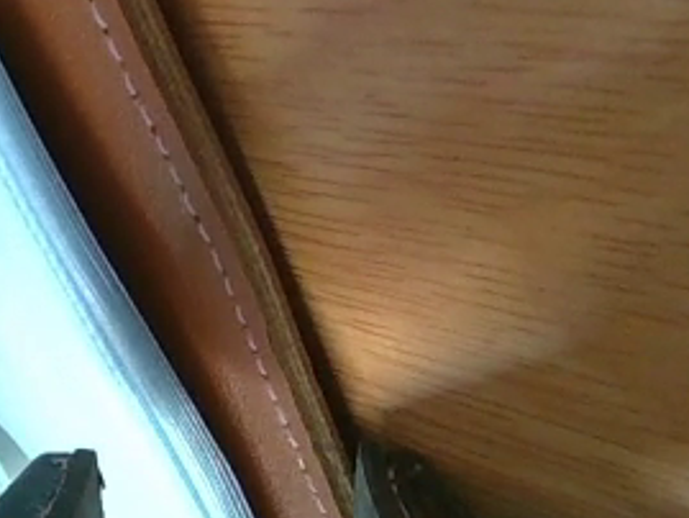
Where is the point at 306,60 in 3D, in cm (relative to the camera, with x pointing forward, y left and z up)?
(6.9, 0.3, 1.4)

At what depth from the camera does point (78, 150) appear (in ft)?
0.277

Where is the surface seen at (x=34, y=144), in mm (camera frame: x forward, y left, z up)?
(85, 27, 10)

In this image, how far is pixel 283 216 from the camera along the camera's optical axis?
0.274ft

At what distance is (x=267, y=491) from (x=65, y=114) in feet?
0.148

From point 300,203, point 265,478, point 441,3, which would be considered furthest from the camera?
point 265,478

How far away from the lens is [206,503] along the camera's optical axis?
0.106m

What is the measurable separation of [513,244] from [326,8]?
0.020 metres

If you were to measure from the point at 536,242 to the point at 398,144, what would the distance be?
0.036 feet

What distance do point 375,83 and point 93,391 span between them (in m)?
0.056

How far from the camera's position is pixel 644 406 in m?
0.070

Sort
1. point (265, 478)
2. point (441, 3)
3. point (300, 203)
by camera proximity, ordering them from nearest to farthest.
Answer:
point (441, 3) < point (300, 203) < point (265, 478)

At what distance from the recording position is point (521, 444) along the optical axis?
0.083 metres

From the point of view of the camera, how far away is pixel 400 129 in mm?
68

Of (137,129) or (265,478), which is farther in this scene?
(265,478)

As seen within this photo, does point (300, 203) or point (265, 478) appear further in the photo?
point (265, 478)

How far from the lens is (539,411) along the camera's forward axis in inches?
3.08

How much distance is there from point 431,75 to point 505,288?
0.017m

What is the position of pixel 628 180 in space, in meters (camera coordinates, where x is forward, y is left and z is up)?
(0.058, -0.016, 0.005)

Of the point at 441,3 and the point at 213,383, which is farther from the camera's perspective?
the point at 213,383

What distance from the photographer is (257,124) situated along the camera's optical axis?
0.078 metres

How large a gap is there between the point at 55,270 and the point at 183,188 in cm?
2.0

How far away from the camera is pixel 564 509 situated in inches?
3.33
